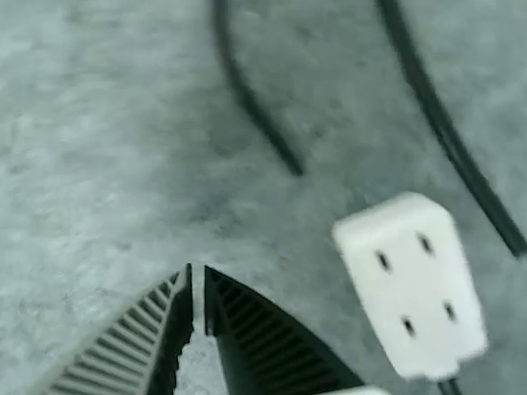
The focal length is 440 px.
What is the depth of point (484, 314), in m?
0.143
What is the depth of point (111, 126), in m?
0.136
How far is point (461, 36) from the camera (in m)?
0.129
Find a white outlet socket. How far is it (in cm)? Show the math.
Pixel: (412, 285)
Opposite edges: (382, 204), (455, 373)
Apparent size = √((455 - 382)² + (373 - 204)²) = 184 px
Physical size ≈ 5.2 cm
Distance = focal length · physical size / apparent size = 440 · 5.2 / 184 = 12.4 cm
